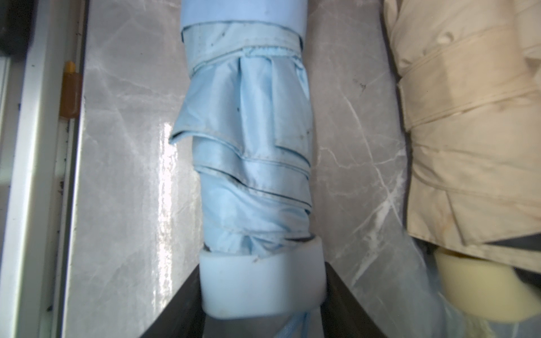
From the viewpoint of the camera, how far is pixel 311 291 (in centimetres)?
7.0

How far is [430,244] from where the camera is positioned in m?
0.103

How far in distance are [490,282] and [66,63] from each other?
0.236m

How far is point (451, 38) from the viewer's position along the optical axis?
9.1 cm

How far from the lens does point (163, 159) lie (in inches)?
4.09

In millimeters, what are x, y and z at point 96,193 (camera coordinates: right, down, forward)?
(-87, 13, 98)

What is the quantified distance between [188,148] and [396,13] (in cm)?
14.6

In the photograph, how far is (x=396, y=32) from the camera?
11.3 centimetres

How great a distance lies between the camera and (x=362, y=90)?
12.4 cm

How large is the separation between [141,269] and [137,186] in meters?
0.039

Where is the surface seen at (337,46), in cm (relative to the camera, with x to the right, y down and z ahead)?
(4.8, -7.4, 12.6)

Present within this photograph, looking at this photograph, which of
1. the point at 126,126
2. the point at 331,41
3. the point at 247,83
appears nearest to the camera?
the point at 247,83

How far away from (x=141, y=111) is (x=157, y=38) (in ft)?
0.140

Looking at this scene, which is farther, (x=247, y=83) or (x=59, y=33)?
(x=59, y=33)

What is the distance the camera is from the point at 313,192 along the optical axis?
0.111 meters

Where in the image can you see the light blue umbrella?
(252, 152)

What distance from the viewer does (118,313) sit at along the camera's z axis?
0.302ft
